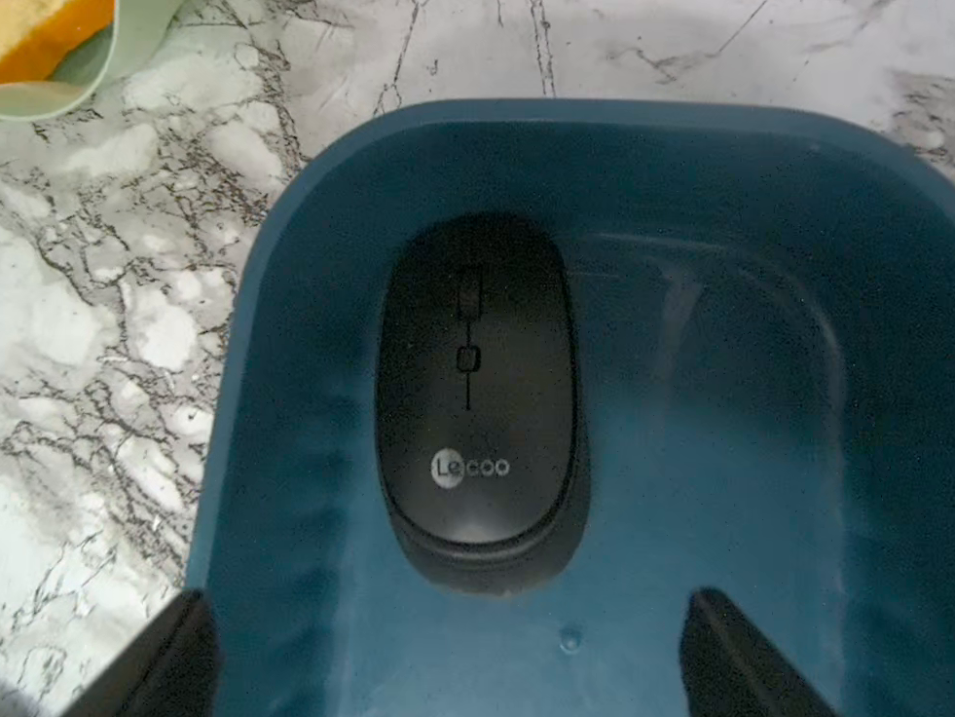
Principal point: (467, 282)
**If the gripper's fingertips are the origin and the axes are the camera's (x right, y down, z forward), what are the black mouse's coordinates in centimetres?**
(0.5, -0.8, 7.2)

